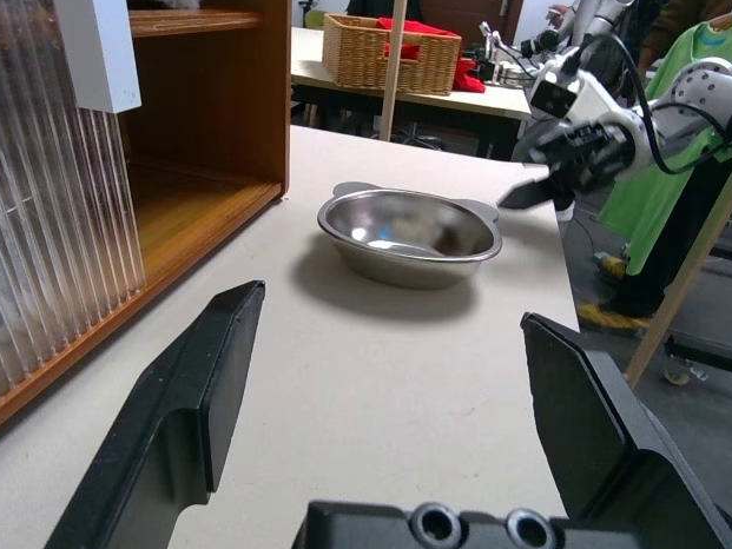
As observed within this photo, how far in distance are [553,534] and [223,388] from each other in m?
0.053

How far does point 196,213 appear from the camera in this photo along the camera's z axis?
37.8cm

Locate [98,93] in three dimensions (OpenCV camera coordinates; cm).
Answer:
(-11.4, -7.7, 19.7)

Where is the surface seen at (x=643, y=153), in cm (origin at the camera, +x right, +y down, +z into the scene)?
(25.0, -11.0, 41.9)

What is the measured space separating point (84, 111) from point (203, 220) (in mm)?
162

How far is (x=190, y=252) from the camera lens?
32.8 centimetres

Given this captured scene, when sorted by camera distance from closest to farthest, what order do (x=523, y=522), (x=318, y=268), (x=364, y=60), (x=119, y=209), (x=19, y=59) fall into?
(x=523, y=522)
(x=19, y=59)
(x=119, y=209)
(x=318, y=268)
(x=364, y=60)

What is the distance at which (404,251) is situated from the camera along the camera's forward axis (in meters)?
0.402

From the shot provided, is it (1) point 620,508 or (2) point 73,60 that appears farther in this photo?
(2) point 73,60

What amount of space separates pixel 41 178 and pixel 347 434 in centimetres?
18.0

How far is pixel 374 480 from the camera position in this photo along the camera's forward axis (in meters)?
0.212

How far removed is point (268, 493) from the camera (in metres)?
0.201

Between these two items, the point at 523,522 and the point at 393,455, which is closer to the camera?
the point at 523,522

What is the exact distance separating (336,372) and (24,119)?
18.9cm

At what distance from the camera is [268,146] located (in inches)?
17.18

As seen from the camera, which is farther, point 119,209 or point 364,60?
point 364,60

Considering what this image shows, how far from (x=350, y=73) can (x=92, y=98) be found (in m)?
0.915

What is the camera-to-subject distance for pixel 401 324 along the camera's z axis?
317 mm

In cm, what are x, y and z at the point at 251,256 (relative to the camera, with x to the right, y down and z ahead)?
(-9.2, -1.5, 37.4)

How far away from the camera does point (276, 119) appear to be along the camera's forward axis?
41.9 centimetres

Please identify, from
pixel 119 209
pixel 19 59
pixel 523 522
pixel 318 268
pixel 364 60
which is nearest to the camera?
pixel 523 522

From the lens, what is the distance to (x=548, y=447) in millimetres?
95

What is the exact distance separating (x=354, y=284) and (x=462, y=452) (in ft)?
0.524
